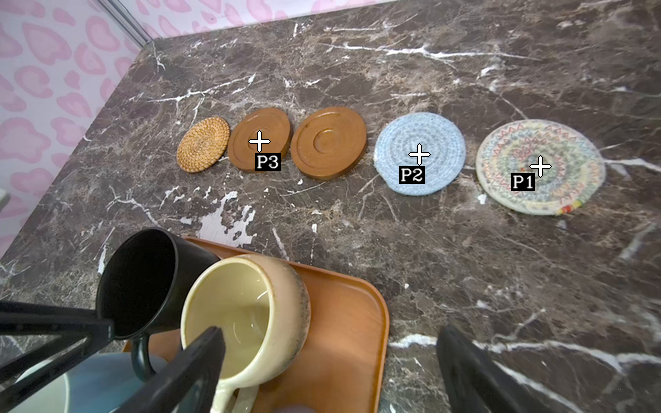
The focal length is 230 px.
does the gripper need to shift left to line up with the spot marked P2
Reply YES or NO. NO
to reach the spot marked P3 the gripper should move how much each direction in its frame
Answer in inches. Should be 4.0 inches left, 0.4 inches up and 12.1 inches forward.
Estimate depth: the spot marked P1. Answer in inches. Close to 9.3 inches.
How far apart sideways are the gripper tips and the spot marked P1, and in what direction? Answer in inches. Something like 8.7 inches right.
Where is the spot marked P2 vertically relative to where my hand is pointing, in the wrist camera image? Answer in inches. 0.6 inches up relative to the gripper axis.
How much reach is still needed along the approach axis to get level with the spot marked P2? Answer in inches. Around 8.4 inches forward.
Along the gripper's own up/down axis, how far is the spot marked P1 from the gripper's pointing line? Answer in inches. Should be 0.6 inches up.
